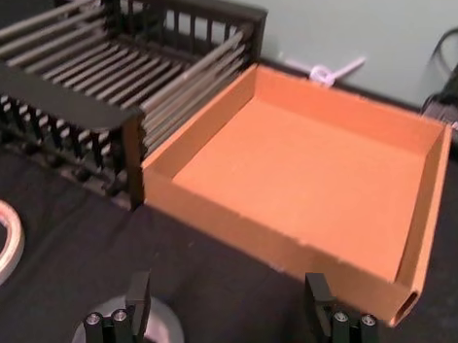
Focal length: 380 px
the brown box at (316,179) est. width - 201 mm
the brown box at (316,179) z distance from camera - 340 mm
